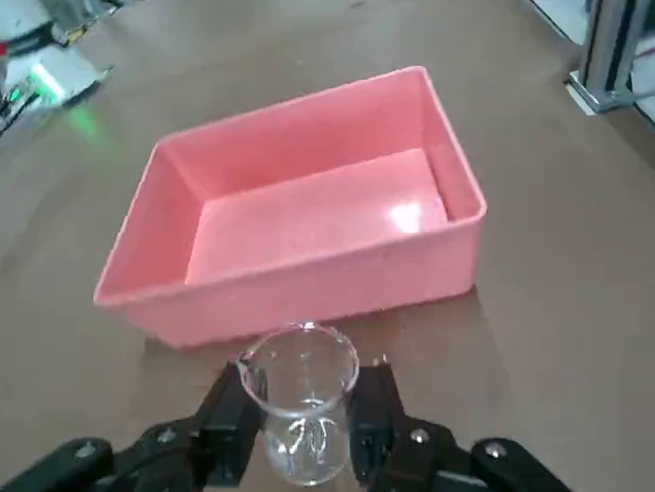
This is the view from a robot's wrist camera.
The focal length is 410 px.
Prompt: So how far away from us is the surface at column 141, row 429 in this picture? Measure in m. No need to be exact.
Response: 0.37m

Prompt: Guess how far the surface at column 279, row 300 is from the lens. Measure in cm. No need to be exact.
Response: 35cm

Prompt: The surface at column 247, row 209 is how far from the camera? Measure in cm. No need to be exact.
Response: 52cm

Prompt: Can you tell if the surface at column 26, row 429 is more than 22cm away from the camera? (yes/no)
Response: Yes

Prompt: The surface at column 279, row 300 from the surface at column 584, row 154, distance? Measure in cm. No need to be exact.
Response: 36cm

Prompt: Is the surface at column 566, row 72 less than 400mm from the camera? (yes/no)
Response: No

